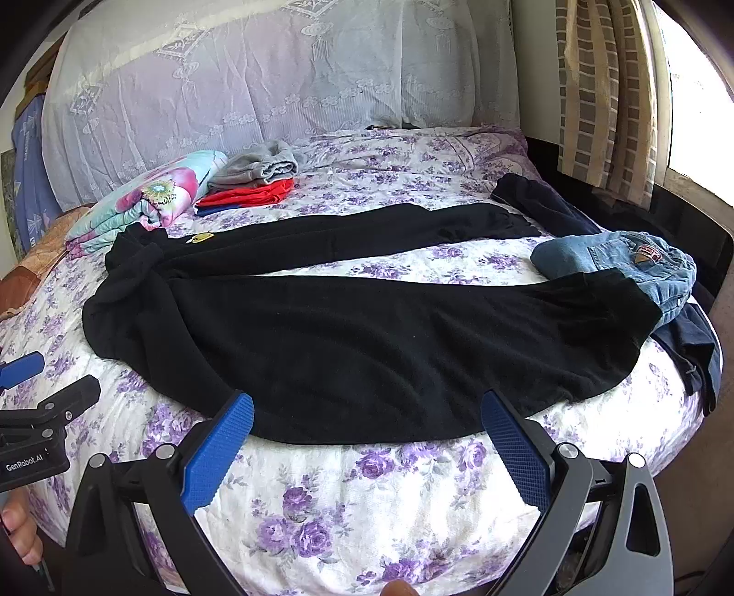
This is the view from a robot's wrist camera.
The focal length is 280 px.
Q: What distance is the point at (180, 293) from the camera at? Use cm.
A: around 28.3 cm
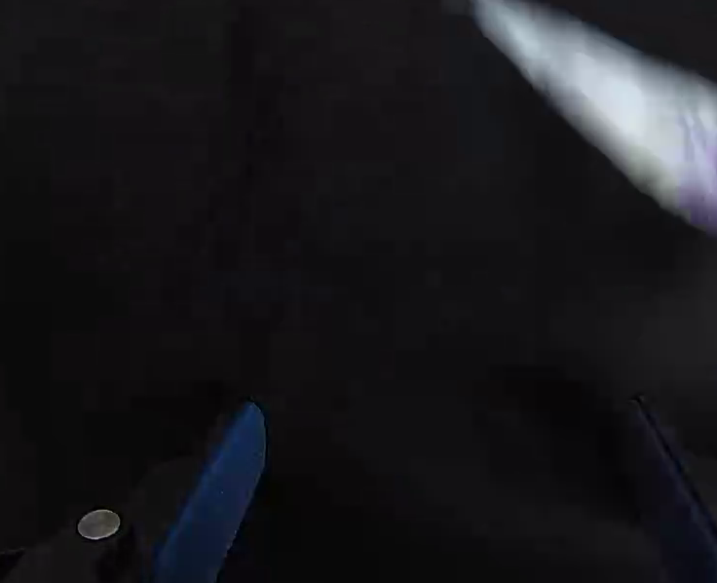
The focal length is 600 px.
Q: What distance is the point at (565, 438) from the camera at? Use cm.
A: around 10.5 cm
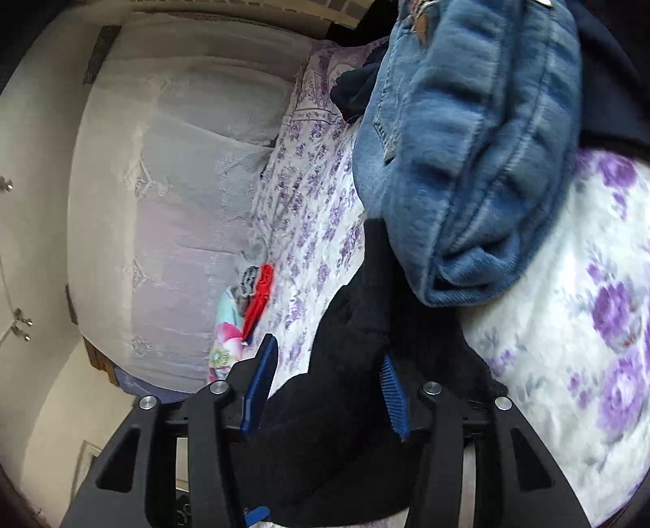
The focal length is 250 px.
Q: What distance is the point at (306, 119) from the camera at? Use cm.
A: around 56.9 cm
